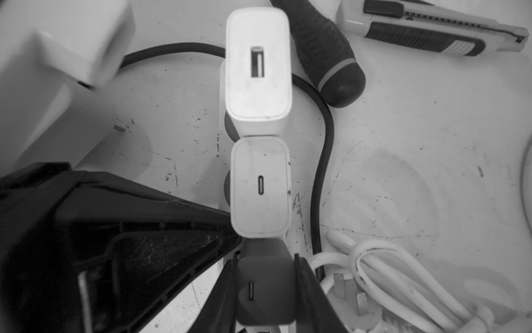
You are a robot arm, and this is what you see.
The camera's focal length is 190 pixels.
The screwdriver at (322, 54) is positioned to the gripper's right.
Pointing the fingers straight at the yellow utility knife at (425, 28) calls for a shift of 134 mm to the right and 112 mm up.
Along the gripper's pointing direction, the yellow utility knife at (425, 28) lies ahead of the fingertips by 124 mm.
